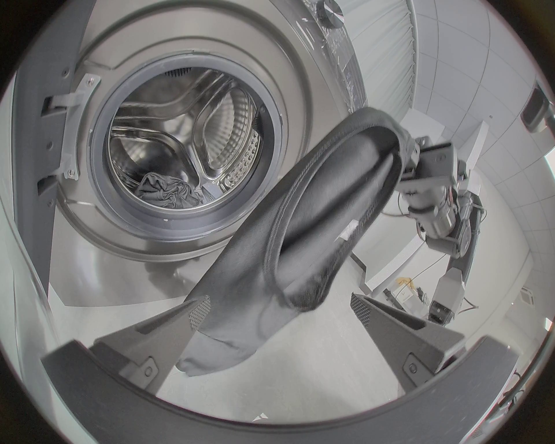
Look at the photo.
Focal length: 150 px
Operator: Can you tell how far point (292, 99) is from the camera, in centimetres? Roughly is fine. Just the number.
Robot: 22
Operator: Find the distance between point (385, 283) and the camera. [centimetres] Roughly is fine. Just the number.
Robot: 151
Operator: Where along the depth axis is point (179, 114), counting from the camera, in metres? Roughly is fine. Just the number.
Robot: 0.32
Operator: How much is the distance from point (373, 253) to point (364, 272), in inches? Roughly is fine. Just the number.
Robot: 14
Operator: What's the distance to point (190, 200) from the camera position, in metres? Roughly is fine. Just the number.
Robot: 0.41
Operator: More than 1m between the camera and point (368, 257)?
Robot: yes
